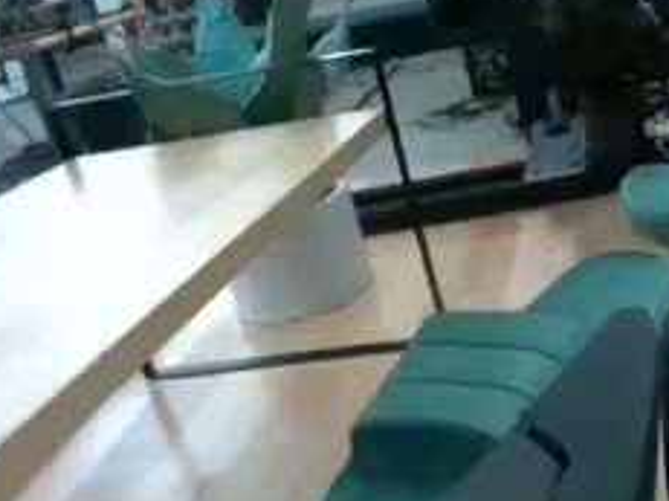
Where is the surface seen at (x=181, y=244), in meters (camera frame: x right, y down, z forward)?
(-0.054, -0.003, 0.375)

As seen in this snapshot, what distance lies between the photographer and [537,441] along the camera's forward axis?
72 mm

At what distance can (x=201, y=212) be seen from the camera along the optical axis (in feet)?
1.34

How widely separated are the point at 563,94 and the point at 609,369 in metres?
0.68

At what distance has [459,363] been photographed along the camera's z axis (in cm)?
42.0

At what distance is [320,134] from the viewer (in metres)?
0.49

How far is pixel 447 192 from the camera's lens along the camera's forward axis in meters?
0.75

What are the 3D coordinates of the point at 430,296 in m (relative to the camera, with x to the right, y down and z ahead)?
(0.064, 0.031, 0.627)

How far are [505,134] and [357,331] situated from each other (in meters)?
0.26

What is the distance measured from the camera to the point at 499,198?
73.3 centimetres

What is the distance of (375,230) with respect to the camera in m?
0.76

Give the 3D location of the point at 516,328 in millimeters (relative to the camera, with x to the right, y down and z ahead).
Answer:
(84, 36, 430)

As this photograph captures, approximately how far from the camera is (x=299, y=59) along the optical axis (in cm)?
61.3

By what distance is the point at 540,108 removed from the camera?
755mm
